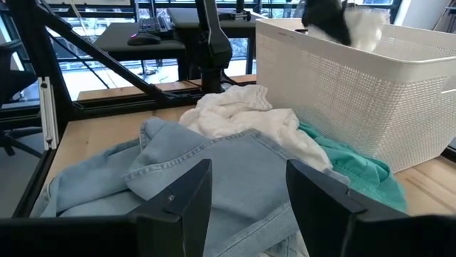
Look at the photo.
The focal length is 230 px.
Where should a robot be, right or left of the denim garment at 108,184, to push it away from the side edge of the picture it's nearest?

left

If someone blew on the teal garment at 368,171 from the side facing the middle of the photo, which way would it drift in the image, left or right?

right

Of two statements, 'the denim garment at 108,184 is left of the centre' and 'the denim garment at 108,184 is right of the centre', which is false, the first or the second?

the second

Measured horizontally, which side edge of the photo is a longer distance from the teal garment at 368,171: right or left?

left

